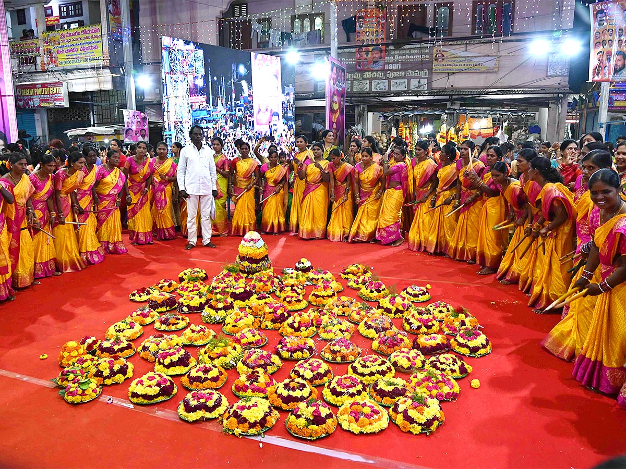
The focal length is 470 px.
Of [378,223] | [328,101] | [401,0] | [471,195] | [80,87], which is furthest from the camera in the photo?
[80,87]

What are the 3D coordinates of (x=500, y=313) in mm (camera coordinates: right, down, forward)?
(2045, 862, 5156)

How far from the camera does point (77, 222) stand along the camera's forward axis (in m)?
6.76

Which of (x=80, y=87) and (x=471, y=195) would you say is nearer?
(x=471, y=195)

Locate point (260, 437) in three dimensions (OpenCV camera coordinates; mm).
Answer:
(-340, 1322, 3068)

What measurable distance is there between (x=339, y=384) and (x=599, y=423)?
1766 mm

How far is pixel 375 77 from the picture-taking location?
19.3 meters

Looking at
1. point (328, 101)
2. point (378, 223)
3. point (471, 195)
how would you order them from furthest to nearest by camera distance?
point (328, 101)
point (378, 223)
point (471, 195)

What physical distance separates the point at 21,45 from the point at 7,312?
21700 mm

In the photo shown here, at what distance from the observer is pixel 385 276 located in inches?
259

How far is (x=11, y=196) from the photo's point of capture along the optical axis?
5.35m

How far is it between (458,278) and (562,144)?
2329 mm

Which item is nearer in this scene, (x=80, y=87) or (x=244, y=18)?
(x=244, y=18)

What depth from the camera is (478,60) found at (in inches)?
706

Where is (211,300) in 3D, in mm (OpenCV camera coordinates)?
(-1160, 751, 5379)

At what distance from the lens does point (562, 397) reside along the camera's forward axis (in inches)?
138

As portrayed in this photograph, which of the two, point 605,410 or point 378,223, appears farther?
point 378,223

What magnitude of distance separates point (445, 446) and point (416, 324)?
67.3 inches

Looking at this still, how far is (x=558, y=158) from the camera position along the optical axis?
22.5 ft

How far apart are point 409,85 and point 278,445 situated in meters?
17.8

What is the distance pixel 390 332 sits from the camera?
4.38 m

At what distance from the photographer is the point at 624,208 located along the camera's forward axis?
3.42 metres

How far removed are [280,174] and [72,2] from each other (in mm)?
18042
